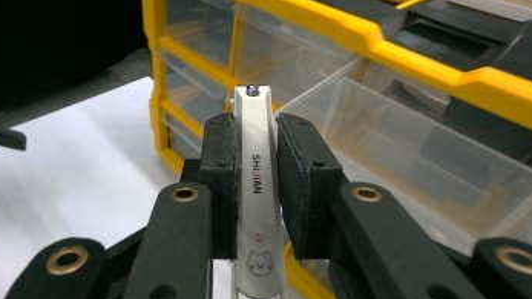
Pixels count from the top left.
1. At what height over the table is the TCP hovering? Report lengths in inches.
The tool tip's height over the table is 12.7 inches.
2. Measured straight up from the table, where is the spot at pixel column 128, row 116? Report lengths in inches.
The spot at pixel column 128, row 116 is 0.0 inches above the table.
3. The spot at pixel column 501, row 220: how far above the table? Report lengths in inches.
Relative to the table, the height of the spot at pixel column 501, row 220 is 10.0 inches.
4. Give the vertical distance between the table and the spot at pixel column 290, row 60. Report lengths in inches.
Relative to the table, the height of the spot at pixel column 290, row 60 is 10.4 inches.
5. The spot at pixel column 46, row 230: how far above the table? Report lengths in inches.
Relative to the table, the height of the spot at pixel column 46, row 230 is 0.0 inches.
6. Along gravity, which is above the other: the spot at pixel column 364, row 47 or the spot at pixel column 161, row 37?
Of the spot at pixel column 364, row 47 and the spot at pixel column 161, row 37, the spot at pixel column 364, row 47 is higher.
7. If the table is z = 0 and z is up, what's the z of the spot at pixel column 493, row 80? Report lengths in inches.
Relative to the table, the height of the spot at pixel column 493, row 80 is 12.5 inches.
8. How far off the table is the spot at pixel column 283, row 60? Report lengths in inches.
Measured up from the table, the spot at pixel column 283, row 60 is at 10.3 inches.
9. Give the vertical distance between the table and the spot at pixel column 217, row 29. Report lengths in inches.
Measured up from the table, the spot at pixel column 217, row 29 is at 10.1 inches.
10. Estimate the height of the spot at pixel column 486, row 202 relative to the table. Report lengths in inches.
Relative to the table, the height of the spot at pixel column 486, row 202 is 10.2 inches.
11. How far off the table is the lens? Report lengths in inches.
The lens's height over the table is 15.7 inches.
